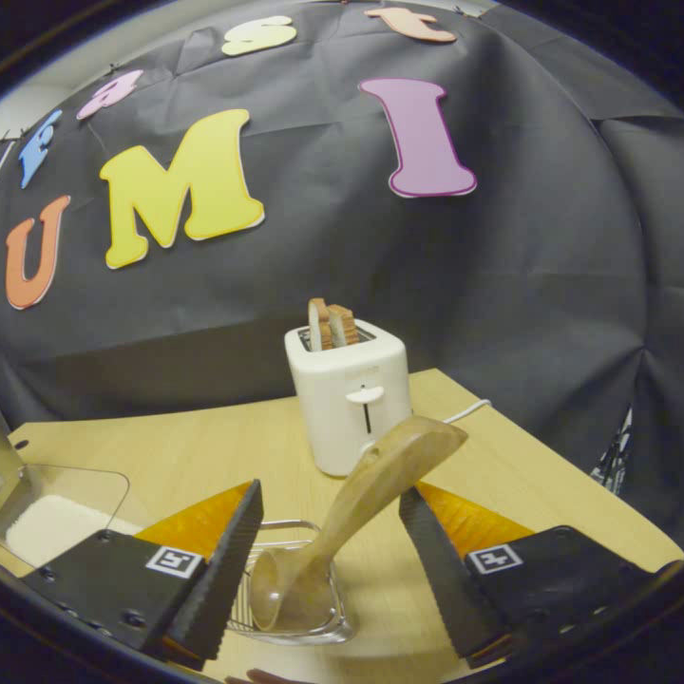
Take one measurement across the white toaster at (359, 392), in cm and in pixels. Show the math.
Real span ≈ 12.0 cm
Edge pixels: (300, 407), (408, 380)
Apparent span = sqrt((408 - 300)^2 + (407 - 380)^2) = 111 px
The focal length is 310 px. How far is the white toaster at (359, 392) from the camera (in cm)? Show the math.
Distance = focal length * real span / apparent span = 310 * 12.0 / 111 = 33.5 cm
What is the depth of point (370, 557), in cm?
22.4
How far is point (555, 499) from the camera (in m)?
0.23
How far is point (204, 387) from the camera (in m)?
0.58
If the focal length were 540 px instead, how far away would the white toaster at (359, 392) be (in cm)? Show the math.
Distance = focal length * real span / apparent span = 540 * 12.0 / 111 = 58.4 cm
